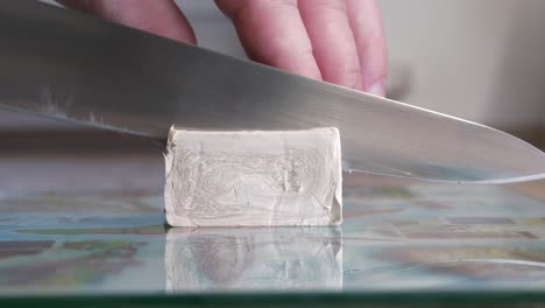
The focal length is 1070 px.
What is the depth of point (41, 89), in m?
0.303
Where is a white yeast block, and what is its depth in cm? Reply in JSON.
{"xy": [253, 179], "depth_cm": 29.3}
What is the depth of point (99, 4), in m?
0.349
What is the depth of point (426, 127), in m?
0.312
